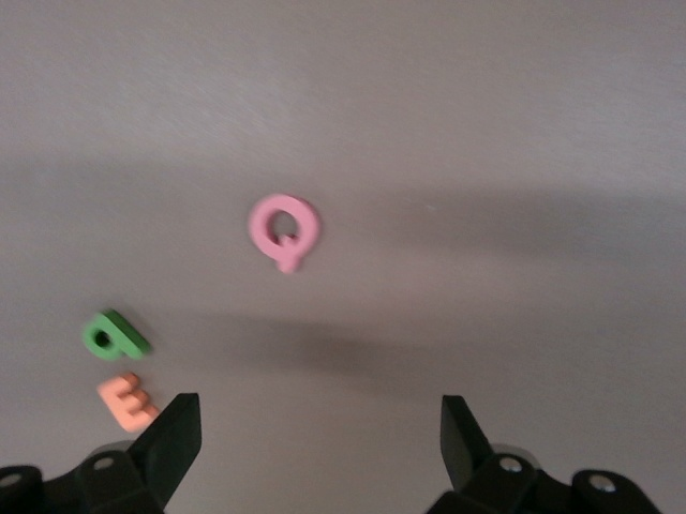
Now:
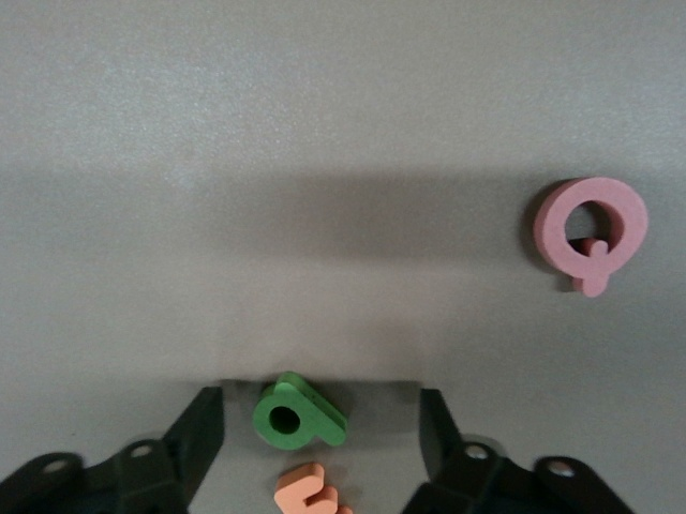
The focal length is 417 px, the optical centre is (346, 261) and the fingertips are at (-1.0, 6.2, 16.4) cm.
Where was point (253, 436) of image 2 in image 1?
[82, 347]
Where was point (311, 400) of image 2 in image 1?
[116, 326]
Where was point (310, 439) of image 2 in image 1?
[120, 354]
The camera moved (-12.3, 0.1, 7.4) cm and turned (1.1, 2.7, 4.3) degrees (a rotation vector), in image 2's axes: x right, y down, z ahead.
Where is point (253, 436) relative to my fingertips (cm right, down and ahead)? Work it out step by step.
In image 1: (82, 347)
Lens distortion: small
Without the rotation = (82, 347) rotated by (-1.1, -2.7, -4.3) degrees = (60, 379)
Shift in x = 60 - 253 = -193 px
Pixels from centre = 60 - 346 = -286 px
Depth = (focal length × move right - pixels from centre × move ahead) / shift = (417 × (-12.3) - (-286) × 7.4) / (-193) = (-5129.1 - (-2116.4)) / (-193) = -3012.7 / (-193) = 15.6 cm
Right of the camera = (x - centre x) × depth / focal length = (253 - 346) × 15.6 / 417 = -3.5 cm
Down from the camera = (y - centre y) × depth / focal length = (436 - 261) × 15.6 / 417 = 6.5 cm
From the fingertips = (right, down, depth) - fingertips = (-3.5, 6.5, 15.6) - (-1.0, 6.2, 16.4) = (-2.5, 0.3, -0.8) cm
Between the fingers? maybe
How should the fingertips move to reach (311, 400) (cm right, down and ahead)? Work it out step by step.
In image 1: (116, 326)
Lens distortion: small
Without the rotation = (116, 326) rotated by (-1.1, -2.7, -4.3) degrees = (95, 355)
Shift in x = 95 - 311 = -216 px
Pixels from centre = 95 - 346 = -251 px
Depth = (focal length × move right - pixels from centre × move ahead) / shift = (417 × (-12.3) - (-251) × 7.4) / (-216) = (-5129.1 - (-1857.4)) / (-216) = -3271.7 / (-216) = 15.1 cm
Right of the camera = (x - centre x) × depth / focal length = (311 - 346) × 15.1 / 417 = -1.3 cm
Down from the camera = (y - centre y) × depth / focal length = (400 - 261) × 15.1 / 417 = 5.0 cm
From the fingertips = (right, down, depth) - fingertips = (-1.3, 5.0, 15.1) - (-1.0, 6.2, 16.4) = (-0.3, -1.2, -1.3) cm
Between the fingers? maybe
